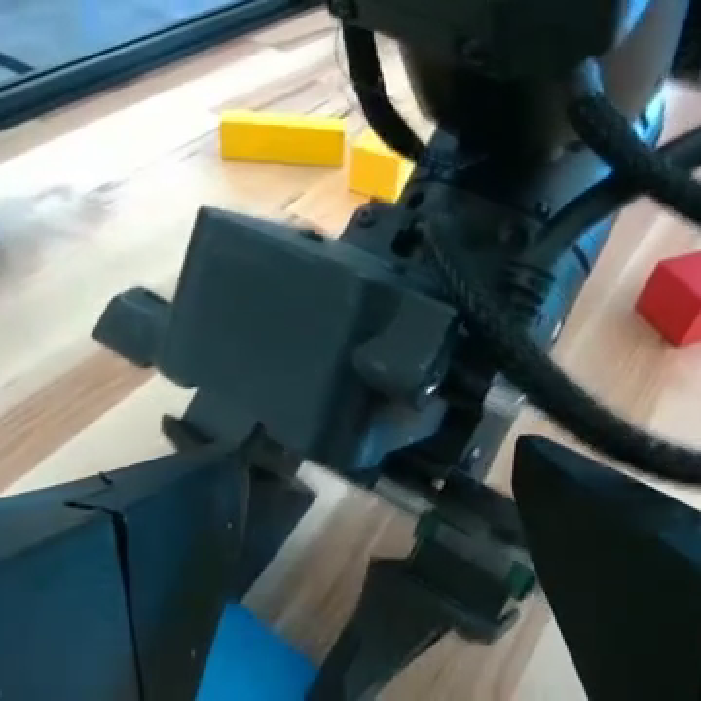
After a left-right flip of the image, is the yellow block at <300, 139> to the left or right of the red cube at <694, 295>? Right.
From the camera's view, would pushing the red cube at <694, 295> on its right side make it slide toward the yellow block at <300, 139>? Yes.
